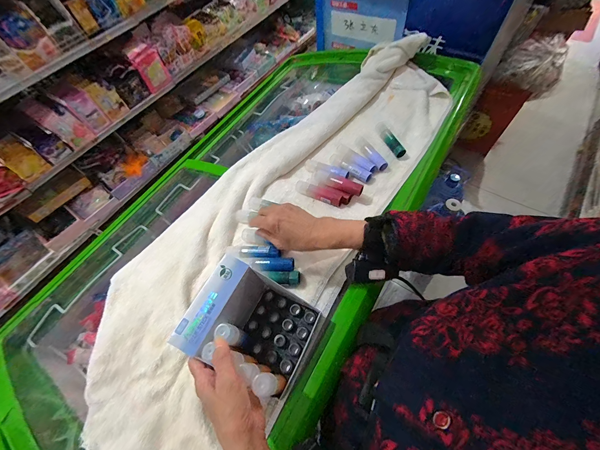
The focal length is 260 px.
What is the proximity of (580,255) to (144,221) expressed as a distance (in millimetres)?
784

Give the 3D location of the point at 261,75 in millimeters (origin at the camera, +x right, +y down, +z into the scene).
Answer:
(-294, -1154, 2032)

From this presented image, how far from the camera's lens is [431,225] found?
346mm

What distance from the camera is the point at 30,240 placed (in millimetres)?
1440

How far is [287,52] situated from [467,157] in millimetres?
1612

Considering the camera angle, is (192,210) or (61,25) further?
(61,25)

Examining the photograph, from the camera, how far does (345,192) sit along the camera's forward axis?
1.690 ft

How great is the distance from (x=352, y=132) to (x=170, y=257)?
471 millimetres

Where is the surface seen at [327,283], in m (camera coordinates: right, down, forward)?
(0.046, 0.097, 0.439)

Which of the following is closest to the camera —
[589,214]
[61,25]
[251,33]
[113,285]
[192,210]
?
[113,285]

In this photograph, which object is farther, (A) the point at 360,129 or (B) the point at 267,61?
(B) the point at 267,61

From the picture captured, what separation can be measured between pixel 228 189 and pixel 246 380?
37.9 cm

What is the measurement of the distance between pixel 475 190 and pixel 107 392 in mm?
1818

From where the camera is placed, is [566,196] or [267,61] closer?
[566,196]

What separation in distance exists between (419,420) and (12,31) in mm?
1665

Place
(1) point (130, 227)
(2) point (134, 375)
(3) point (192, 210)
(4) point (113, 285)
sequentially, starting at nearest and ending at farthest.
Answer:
1. (2) point (134, 375)
2. (4) point (113, 285)
3. (3) point (192, 210)
4. (1) point (130, 227)

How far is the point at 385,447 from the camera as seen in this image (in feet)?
0.678

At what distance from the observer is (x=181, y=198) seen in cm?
73.3

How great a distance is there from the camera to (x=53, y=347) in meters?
0.589

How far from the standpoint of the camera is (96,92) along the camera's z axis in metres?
1.278

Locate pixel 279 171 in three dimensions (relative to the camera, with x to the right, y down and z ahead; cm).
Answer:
(-4.3, -11.5, 56.4)

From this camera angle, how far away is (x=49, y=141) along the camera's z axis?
1212mm

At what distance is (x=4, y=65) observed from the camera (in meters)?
1.016
